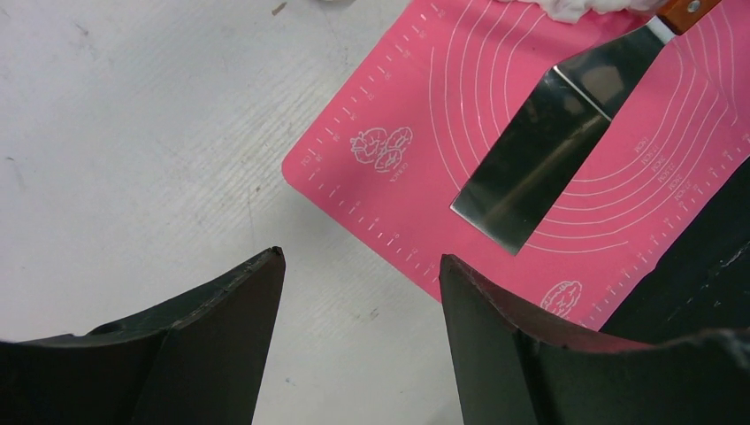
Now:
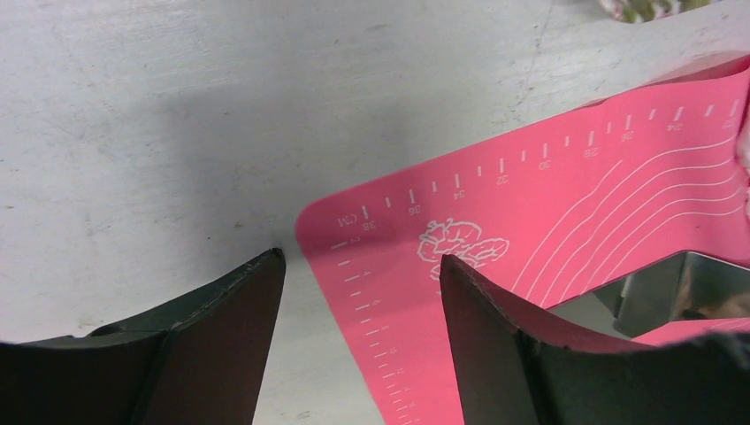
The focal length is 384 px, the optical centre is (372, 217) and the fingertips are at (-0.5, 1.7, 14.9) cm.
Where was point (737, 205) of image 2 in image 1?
[537, 17]
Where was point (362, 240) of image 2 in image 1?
[321, 168]
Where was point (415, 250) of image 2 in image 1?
[355, 159]
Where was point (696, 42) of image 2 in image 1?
out of view
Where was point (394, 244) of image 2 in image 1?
[341, 161]
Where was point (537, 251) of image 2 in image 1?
[434, 124]
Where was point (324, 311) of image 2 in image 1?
[331, 222]
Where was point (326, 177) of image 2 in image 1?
[281, 143]
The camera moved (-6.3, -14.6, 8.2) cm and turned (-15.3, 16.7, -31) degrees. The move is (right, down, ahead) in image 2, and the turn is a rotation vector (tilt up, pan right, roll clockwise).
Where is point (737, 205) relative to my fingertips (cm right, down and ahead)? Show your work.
Match in image 1: (537, 17)
Lens distortion: small
Without the rotation = (537, 17) rotated by (15.3, -16.7, 31) degrees = (541, 0)
Shift in y = 0 − 205 = -205 px
Pixels from centre = 0 − 217 = -217 px
Depth = (focal length × move down − pixels from centre × move ahead) ÷ shift = (384 × (-14.6) − (-217) × 8.2) ÷ (-205) = (-5606.4 − (-1779.4)) ÷ (-205) = -3827 ÷ (-205) = 18.7 cm
Right of the camera ≈ 18.0 cm
Down from the camera ≈ -0.6 cm
From the fingertips = (right, down, depth) − fingertips = (18.0, -0.6, 18.7) − (-0.5, 1.7, 14.9) = (18.5, -2.3, 3.8) cm
Is that point where the fingertips would close? no
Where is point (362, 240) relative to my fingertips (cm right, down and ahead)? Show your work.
Match in image 1: (321, 168)
Lens distortion: small
Without the rotation = (321, 168) rotated by (15.3, -16.7, 31) degrees = (264, -2)
Shift in y = -2 − 240 = -242 px
Pixels from centre = -2 − 217 = -219 px
Depth = (focal length × move down − pixels from centre × move ahead) ÷ shift = (384 × (-14.6) − (-219) × 8.2) ÷ (-242) = (-5606.4 − (-1795.8)) ÷ (-242) = -3810.6 ÷ (-242) = 15.7 cm
Right of the camera = (x − centre x) × depth ÷ focal length = (362 − 372) × 15.7 ÷ 384 = -0.4 cm
Down from the camera = (y − centre y) × depth ÷ focal length = (240 − 217) × 15.7 ÷ 384 = 0.9 cm
From the fingertips = (right, down, depth) − fingertips = (-0.4, 0.9, 15.7) − (-0.5, 1.7, 14.9) = (0.1, -0.8, 0.8) cm
Is that point where the fingertips would close? maybe
